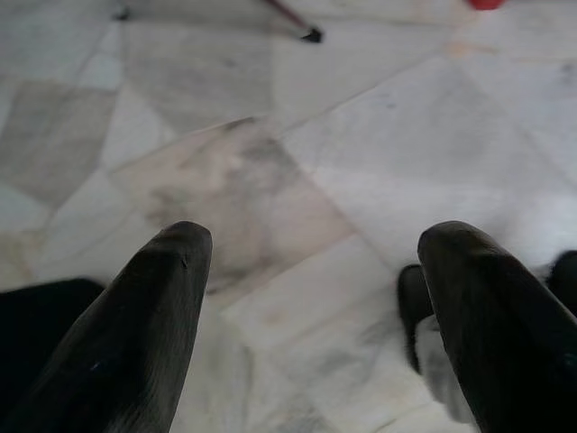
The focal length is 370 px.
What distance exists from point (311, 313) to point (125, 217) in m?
0.446

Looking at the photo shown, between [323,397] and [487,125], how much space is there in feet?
1.864

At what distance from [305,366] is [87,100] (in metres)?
0.758

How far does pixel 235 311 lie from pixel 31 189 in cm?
59.6

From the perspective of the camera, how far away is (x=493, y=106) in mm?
629

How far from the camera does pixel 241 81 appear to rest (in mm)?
709

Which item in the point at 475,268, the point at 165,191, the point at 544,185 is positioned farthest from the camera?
the point at 165,191

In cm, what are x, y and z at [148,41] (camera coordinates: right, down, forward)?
(-32.3, -38.3, 81.1)

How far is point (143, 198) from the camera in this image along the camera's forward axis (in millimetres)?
767

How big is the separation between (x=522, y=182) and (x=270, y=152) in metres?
0.442

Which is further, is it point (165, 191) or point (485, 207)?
point (165, 191)

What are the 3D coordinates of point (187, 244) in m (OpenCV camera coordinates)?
(-0.023, 0.006, 0.080)

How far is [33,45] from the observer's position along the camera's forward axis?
860 millimetres

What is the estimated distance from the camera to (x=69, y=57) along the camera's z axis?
2.784 ft

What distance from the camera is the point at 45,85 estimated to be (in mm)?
860

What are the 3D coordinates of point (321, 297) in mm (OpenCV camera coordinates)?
(52, 152, 676)

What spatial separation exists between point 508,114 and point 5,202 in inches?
43.53

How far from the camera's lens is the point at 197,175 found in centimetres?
72.2

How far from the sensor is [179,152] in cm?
73.7

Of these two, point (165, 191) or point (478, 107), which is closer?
point (478, 107)

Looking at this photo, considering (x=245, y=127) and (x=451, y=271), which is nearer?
(x=451, y=271)

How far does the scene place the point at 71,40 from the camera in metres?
0.847

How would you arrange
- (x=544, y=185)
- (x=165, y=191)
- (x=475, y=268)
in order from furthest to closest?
(x=165, y=191)
(x=544, y=185)
(x=475, y=268)
